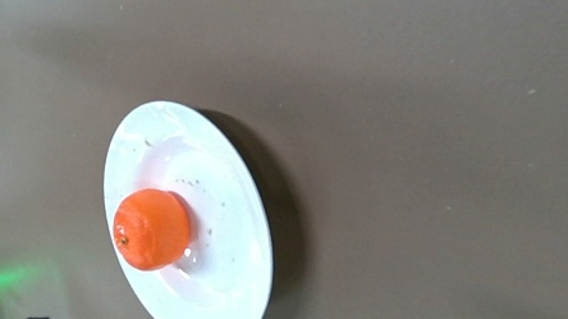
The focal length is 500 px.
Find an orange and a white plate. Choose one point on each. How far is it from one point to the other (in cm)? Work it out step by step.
Orange: pixel (150, 227), depth ≈ 43.6 cm
White plate: pixel (207, 297), depth ≈ 46.4 cm
Offset across the image ≈ 8.6 cm
Depth offset = 46.4 − 43.6 = 2.8 cm
Straight-line distance = √(offset across the image² + depth offset²) = √(8.6² + 2.8²) = 9.0 cm
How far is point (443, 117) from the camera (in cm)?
29.1
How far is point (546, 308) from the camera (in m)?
0.27
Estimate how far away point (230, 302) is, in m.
0.43
